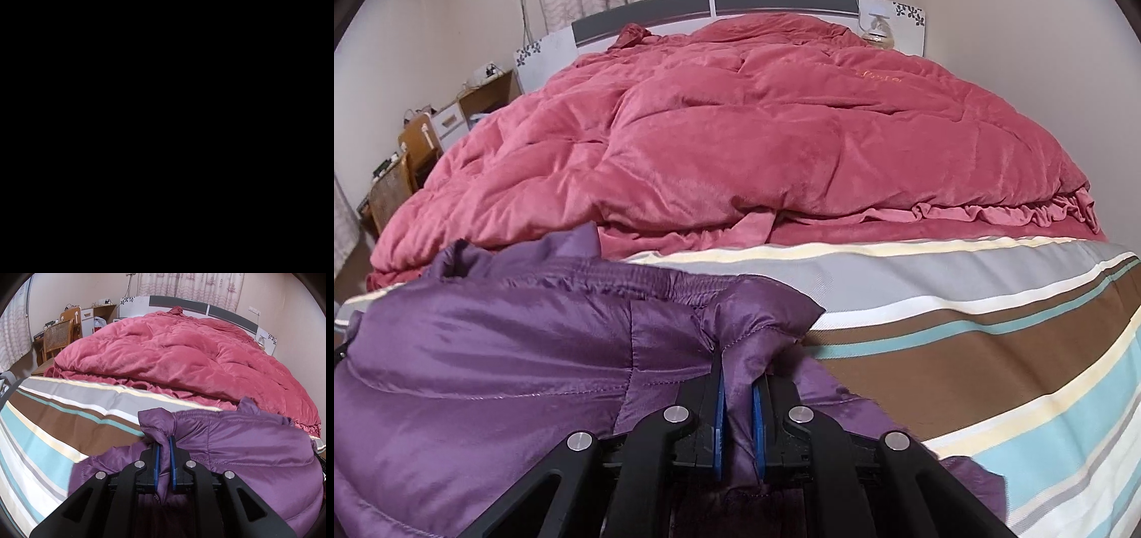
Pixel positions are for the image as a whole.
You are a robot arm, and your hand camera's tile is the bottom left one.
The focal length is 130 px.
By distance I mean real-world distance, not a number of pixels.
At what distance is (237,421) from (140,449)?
12.5 centimetres

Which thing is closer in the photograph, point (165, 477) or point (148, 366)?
point (165, 477)

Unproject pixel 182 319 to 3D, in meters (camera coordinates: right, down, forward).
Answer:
(0.233, -1.085, 1.211)

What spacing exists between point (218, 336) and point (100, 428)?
3.108ft

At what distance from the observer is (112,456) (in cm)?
11.5

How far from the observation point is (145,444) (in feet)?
0.421

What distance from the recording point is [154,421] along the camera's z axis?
11.1 cm

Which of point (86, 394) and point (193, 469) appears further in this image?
point (86, 394)

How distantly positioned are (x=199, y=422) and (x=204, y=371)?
24.2 cm

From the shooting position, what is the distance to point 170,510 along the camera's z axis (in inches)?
2.87

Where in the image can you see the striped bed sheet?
[51, 428]

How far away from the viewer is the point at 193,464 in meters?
0.074

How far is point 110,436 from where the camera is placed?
0.149m

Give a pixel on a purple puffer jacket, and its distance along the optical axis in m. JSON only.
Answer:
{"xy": [244, 446], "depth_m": 0.117}

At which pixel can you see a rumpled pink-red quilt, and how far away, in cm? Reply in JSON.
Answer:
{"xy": [173, 354], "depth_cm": 34.3}

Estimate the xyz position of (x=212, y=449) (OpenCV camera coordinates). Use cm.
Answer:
(5.2, 4.1, 12.0)

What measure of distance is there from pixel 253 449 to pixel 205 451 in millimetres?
61

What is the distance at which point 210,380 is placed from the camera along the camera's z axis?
317 millimetres

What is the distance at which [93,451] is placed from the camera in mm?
133

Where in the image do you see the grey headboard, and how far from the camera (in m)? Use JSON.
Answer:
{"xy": [224, 311], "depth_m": 1.327}

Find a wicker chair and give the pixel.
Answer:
(57, 338)

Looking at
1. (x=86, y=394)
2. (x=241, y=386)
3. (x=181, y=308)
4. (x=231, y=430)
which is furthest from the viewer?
(x=181, y=308)
